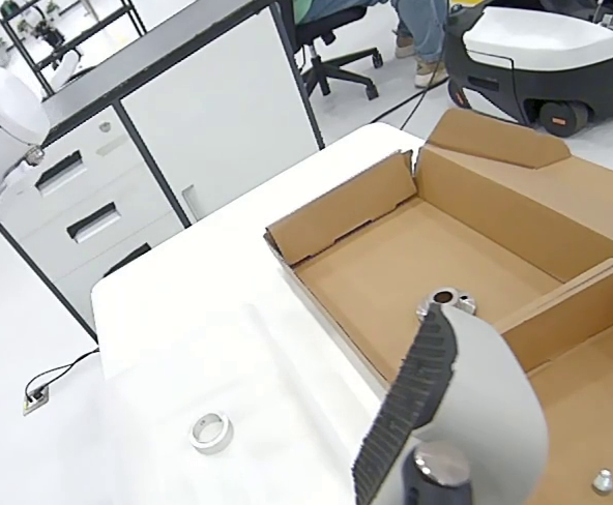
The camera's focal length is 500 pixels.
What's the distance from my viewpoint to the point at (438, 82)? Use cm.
246.3

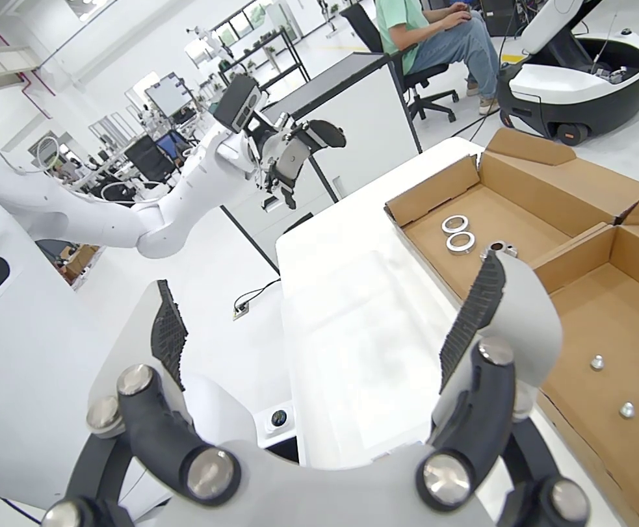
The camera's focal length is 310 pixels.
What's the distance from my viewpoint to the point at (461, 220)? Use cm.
60.6

